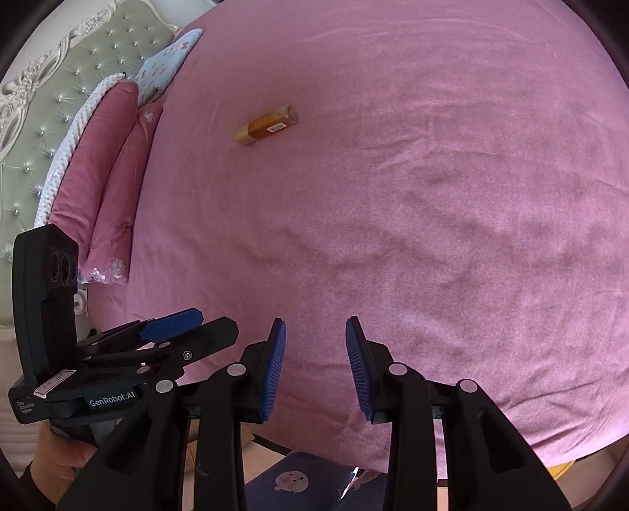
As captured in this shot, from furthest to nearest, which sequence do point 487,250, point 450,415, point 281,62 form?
point 281,62, point 487,250, point 450,415

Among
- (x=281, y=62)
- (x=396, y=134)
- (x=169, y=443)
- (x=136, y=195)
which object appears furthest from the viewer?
(x=136, y=195)

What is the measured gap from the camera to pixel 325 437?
23.5 cm

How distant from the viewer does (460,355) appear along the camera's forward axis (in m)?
0.19

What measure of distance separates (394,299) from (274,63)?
482mm

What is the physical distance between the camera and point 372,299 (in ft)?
0.78

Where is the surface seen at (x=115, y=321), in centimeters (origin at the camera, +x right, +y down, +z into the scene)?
(-65.0, 19.0, 58.3)

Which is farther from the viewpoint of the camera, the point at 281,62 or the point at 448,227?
the point at 281,62

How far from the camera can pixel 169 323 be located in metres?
0.18

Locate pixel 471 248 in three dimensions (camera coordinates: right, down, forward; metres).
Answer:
(0.152, -0.015, 0.196)

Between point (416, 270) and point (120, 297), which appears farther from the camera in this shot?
point (120, 297)

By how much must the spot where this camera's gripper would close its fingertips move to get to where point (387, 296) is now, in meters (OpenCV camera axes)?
(0.073, -0.004, 0.102)

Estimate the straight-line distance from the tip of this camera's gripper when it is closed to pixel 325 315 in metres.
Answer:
0.13

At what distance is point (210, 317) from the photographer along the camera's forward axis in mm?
347

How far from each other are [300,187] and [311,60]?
261mm

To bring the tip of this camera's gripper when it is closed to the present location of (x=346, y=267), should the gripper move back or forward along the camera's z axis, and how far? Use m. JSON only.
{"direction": "forward", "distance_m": 0.127}

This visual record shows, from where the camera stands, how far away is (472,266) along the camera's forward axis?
0.19 metres

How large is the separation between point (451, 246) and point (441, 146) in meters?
0.11

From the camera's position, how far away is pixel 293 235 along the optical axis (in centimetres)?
29.3

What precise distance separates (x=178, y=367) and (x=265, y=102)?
1.362 feet

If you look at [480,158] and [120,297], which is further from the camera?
[120,297]

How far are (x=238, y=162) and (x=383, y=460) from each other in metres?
0.47

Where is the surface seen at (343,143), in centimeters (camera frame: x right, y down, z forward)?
(3.8, -14.9, 27.1)

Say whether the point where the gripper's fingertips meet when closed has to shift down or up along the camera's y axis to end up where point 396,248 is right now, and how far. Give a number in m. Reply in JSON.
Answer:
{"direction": "up", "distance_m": 0.053}

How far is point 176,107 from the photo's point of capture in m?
0.53

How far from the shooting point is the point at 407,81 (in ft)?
0.77

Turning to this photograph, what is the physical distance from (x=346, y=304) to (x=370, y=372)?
16.8 centimetres
